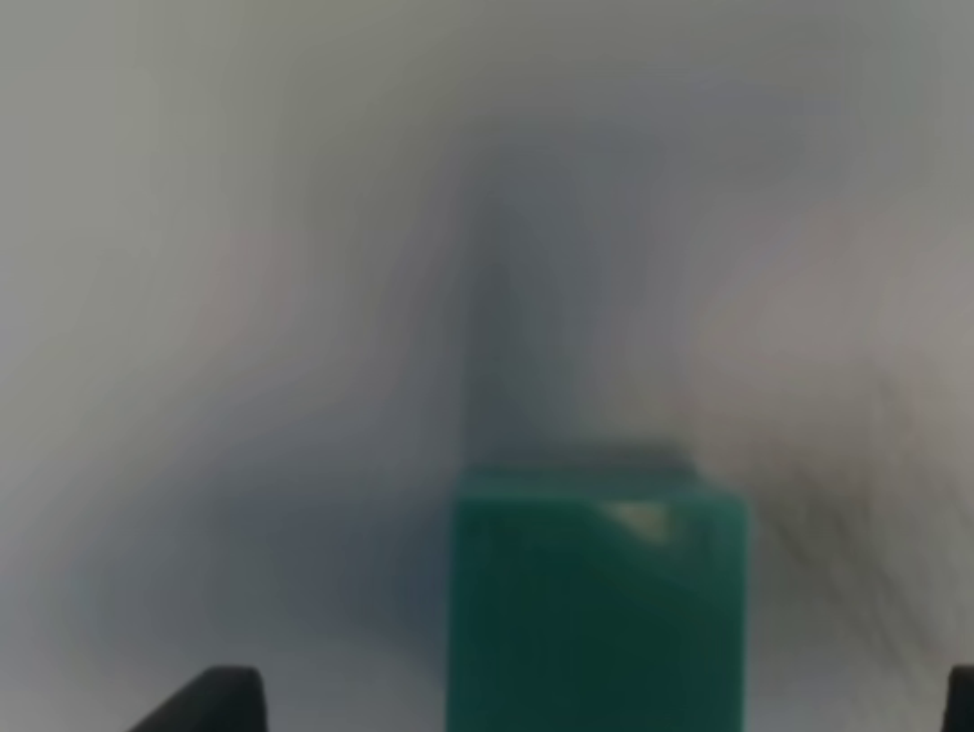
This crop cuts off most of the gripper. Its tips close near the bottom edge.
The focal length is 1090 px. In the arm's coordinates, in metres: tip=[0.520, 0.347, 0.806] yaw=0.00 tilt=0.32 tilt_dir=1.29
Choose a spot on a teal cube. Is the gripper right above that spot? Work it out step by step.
Teal cube: pixel (595, 630)
Where the gripper would land: (596, 653)
Offset right in the picture ~ 0.000 m
Offset up in the picture ~ 0.003 m
Picture right, in the arm's axes = (cos(yaw), sin(yaw)) = (cos(0.00), sin(0.00)) = (1.000, 0.000)
Picture up, in the arm's axes = (-sin(yaw), cos(yaw)) = (0.000, 1.000)
Move = offset right * picture right + offset up * picture up = 0.000 * (1.000, 0.000) + 0.003 * (0.000, 1.000) = (0.000, 0.003) m
New position = tip + move = (0.520, 0.347) + (0.000, 0.003) = (0.520, 0.350) m
Distance to move = sqrt(0.000**2 + 0.003**2) = 0.003 m
Lined up (within 0.02 m)? 0.003 < 0.02, so yes
